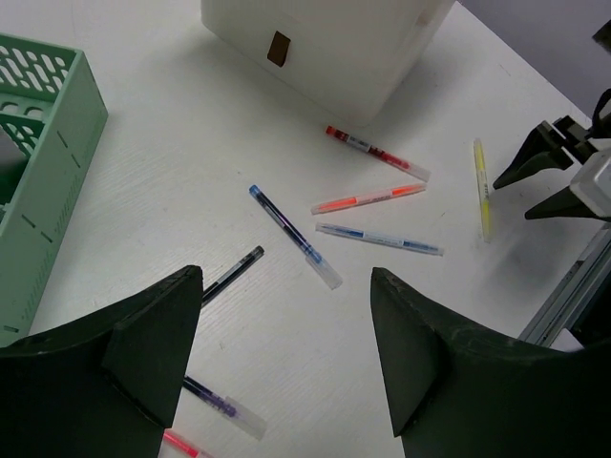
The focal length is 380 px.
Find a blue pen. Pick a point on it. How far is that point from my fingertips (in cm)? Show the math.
Where the fingertips would meet: at (284, 274), depth ≈ 14.9 cm
Blue pen: at (315, 260), depth ≈ 39.6 cm
Ahead = object depth − fingertip depth = 39.6 − 14.9 = 24.7 cm
Right of the fingertips ≈ 2.4 cm
Down from the fingertips ≈ 1.2 cm
Total distance = √(ahead² + right² + down²) = √(24.7² + 2.4² + 1.2²) = 24.8 cm
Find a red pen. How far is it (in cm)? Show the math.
Pixel: (402, 164)
Edge pixels: (327, 127), (428, 177)
Size in pixels = √((428 − 327)² + (177 − 127)²) = 113 px
True size ≈ 14.2 cm
Depth = focal length × true size / size in pixels = 380 × 14.2 / 113 = 47.8 cm
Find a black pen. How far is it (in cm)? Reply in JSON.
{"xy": [251, 258], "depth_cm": 38.3}
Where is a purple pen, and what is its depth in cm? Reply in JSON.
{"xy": [251, 424], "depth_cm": 33.1}
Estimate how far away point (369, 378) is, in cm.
36.7
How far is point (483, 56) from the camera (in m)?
0.59
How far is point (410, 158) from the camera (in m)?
0.48
